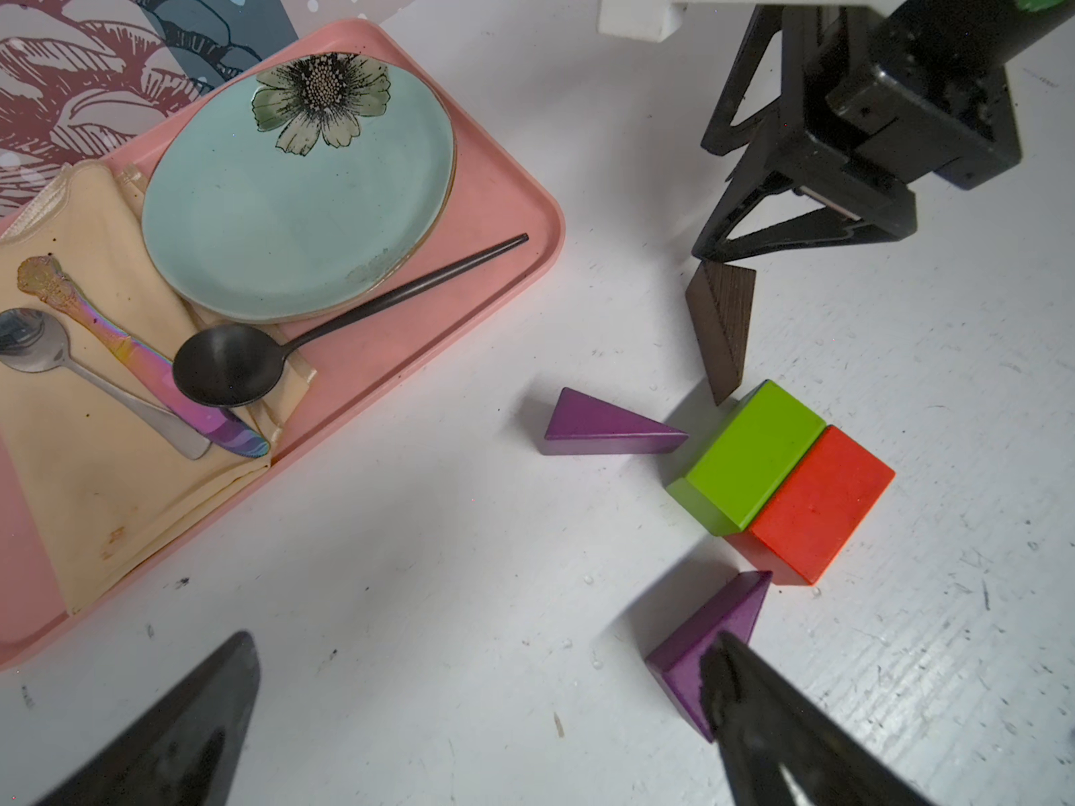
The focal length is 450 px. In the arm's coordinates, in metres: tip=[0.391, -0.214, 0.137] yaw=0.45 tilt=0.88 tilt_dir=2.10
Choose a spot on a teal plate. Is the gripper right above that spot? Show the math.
Teal plate: pixel (303, 180)
Going straight down, the gripper lands at: (504, 625)
Gap right in the picture ≈ -0.124 m
Gap up in the picture ≈ 0.250 m
Picture right, in the arm's axes = (cos(yaw), sin(yaw)) = (cos(0.45), sin(0.45)) = (0.900, 0.435)
Picture up, in the arm's axes = (-sin(yaw), cos(yaw)) = (-0.435, 0.900)
Move = gap right × picture right + gap up × picture up = -0.124 × (0.900, 0.435) + 0.250 × (-0.435, 0.900) = (-0.220, 0.171) m
Goal = tip + move = (0.391, -0.214) + (-0.220, 0.171) = (0.171, -0.043) m
Length of the move = √((-0.220)² + 0.171²) = 0.279 m
Lined up (within 0.02 m)? 0.279 ≥ 0.02, so no
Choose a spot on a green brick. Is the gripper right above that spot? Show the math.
Green brick: pixel (769, 432)
Going straight down, the gripper lands at: (504, 625)
Gap right in the picture ≈ 0.118 m
Gap up in the picture ≈ 0.070 m
Picture right, in the arm's axes = (cos(yaw), sin(yaw)) = (cos(0.45), sin(0.45)) = (0.900, 0.435)
Picture up, in the arm's axes = (-sin(yaw), cos(yaw)) = (-0.435, 0.900)
Move = gap right × picture right + gap up × picture up = 0.118 × (0.900, 0.435) + 0.070 × (-0.435, 0.900) = (0.076, 0.114) m
Goal = tip + move = (0.391, -0.214) + (0.076, 0.114) = (0.467, -0.100) m
Length of the move = √(0.076² + 0.114²) = 0.137 m
Lined up (within 0.02 m)? 0.137 ≥ 0.02, so no
